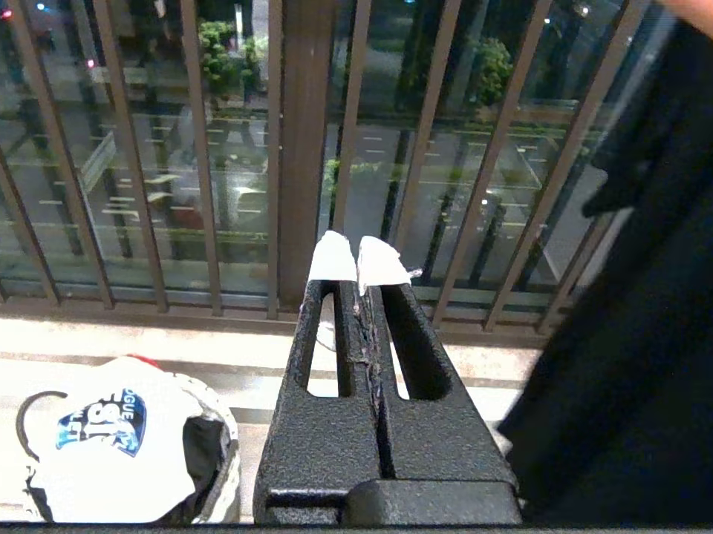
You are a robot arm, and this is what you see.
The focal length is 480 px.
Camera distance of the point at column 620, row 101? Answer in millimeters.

872 mm.

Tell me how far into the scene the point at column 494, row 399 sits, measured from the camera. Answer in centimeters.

124.2 cm.

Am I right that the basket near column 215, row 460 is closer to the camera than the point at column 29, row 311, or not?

Yes.

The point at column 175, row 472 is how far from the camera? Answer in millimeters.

749 mm.

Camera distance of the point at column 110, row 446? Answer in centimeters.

72.3 cm.

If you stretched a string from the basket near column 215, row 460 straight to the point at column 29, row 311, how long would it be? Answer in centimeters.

71.1 cm.

